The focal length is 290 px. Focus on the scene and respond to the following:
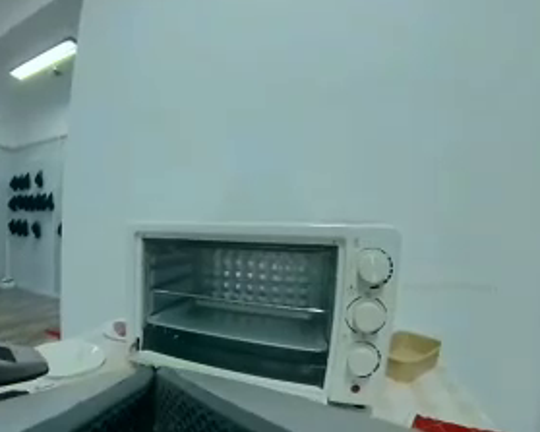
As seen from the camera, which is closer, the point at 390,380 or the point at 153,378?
the point at 153,378

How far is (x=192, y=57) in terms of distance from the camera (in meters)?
0.86

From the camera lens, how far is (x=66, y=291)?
2.963 feet

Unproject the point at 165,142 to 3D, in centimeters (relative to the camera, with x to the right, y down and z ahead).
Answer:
(-31.6, -23.6, 85.9)

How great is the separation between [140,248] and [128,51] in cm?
86.1

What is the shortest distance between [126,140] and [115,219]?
280 millimetres

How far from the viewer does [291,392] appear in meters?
0.40

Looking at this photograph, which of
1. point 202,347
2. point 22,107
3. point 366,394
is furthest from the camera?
point 22,107

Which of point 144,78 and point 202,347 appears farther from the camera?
point 144,78

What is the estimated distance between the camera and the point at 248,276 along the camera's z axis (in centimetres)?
66.6

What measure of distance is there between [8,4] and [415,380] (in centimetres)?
237.0

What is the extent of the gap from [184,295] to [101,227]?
504mm

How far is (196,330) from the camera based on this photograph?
46.4cm

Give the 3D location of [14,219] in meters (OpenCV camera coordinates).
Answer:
(-3.808, 0.039, 3.276)

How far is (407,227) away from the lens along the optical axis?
0.74m

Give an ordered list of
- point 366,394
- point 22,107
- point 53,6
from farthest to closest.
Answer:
point 22,107 > point 53,6 > point 366,394

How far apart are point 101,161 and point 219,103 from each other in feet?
1.54

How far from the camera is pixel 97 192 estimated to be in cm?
89.9

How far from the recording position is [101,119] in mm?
913

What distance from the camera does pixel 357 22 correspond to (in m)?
0.78

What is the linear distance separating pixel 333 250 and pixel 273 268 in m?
0.26

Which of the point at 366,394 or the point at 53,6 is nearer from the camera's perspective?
the point at 366,394

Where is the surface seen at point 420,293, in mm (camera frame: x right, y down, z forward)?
(377, 182, 723)
